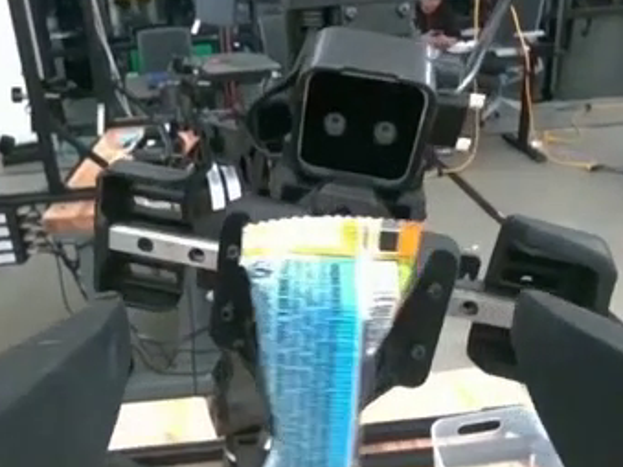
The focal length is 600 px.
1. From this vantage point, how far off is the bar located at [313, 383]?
It's about 0.128 metres away.
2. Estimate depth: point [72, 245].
Depth: 1.757 metres.
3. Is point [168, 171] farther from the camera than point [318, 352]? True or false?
True
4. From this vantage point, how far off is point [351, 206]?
0.213 metres from the camera.
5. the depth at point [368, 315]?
Looks like 0.129 metres.
